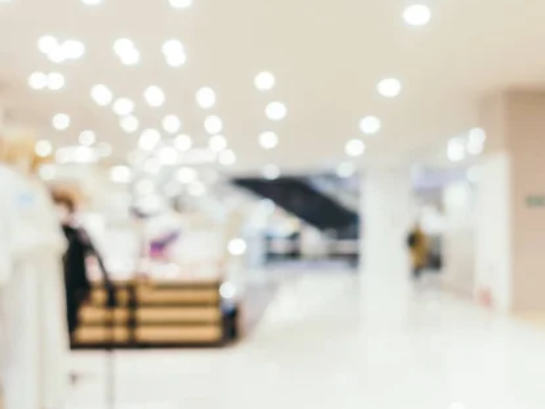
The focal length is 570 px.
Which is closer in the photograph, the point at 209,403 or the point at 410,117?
the point at 209,403

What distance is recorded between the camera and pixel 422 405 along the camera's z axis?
3.45 metres

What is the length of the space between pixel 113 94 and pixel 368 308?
477 centimetres

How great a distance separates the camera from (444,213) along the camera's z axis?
50.8ft

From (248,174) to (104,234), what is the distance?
40.8 feet

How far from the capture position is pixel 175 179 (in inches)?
735

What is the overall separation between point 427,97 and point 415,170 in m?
9.99

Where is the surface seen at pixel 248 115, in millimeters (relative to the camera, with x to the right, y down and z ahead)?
(-380, -1443, 9288)

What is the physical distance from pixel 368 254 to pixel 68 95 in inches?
429

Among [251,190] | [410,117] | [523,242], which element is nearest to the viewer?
[523,242]

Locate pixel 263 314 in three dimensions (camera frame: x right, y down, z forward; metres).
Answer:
(-0.13, 1.54, 7.87)

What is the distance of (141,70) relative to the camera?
6.70 meters

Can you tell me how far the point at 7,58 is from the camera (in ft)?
20.6

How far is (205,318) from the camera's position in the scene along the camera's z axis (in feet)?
18.3

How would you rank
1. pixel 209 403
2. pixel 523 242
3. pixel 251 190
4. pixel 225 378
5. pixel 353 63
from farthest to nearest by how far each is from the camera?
1. pixel 251 190
2. pixel 523 242
3. pixel 353 63
4. pixel 225 378
5. pixel 209 403

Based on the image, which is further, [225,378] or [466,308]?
[466,308]

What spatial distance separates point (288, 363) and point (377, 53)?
3.37m

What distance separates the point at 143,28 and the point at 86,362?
308cm

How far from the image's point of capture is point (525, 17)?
196 inches

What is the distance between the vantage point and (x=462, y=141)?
11.9 metres

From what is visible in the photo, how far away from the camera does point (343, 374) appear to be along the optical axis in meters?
4.31

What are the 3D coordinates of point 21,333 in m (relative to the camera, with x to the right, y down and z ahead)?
(-1.05, 0.54, 2.39)

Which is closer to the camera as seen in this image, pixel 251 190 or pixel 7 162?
pixel 7 162
